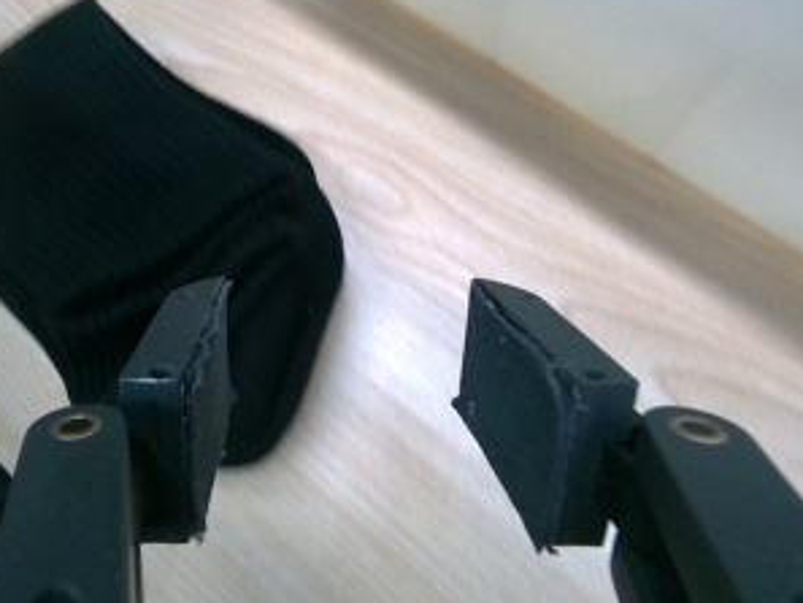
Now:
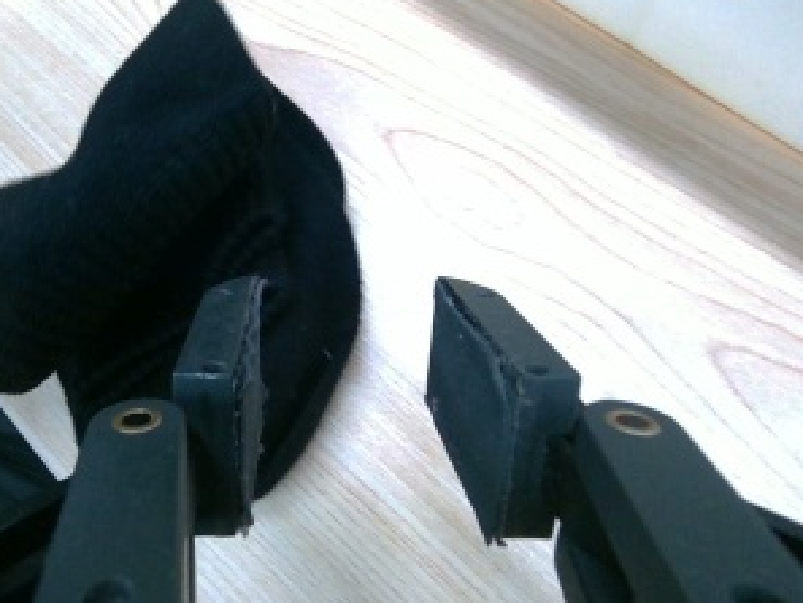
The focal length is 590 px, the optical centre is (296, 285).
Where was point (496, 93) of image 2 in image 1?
[382, 101]
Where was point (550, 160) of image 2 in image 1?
[429, 157]
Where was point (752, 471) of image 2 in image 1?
hidden
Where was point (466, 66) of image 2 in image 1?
[356, 78]
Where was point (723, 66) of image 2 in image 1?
[560, 74]
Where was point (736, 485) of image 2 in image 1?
hidden
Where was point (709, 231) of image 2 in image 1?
[560, 211]
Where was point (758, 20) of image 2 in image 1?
[577, 35]
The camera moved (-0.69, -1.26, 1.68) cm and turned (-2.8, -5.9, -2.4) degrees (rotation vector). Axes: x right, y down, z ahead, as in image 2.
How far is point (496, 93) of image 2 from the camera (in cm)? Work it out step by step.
Same point in image 1: (382, 101)
Lens distortion: small
Corrected for the turn = (382, 101) rotated by (2.8, 5.9, 2.4) degrees = (456, 70)
Shift in x = 456 − 496 = -40 px
Pixels from centre = 456 − 296 = 160 px
Depth = (focal length × move right − pixels from centre × move ahead) / shift = (590 × (-0.69) − 160 × 1.68) / (-40) = (-407.1 − 268.8) / (-40) = -675.9 / (-40) = 16.9 cm
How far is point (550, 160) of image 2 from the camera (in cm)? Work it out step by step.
Same point in image 1: (429, 157)
Lens distortion: small
Corrected for the turn = (429, 157) rotated by (2.8, 5.9, 2.4) degrees = (503, 129)
Shift in x = 503 − 550 = -47 px
Pixels from centre = 503 − 296 = 207 px
Depth = (focal length × move right − pixels from centre × move ahead) / shift = (590 × (-0.69) − 207 × 1.68) / (-47) = (-407.1 − 347.76) / (-47) = -754.86 / (-47) = 16.1 cm
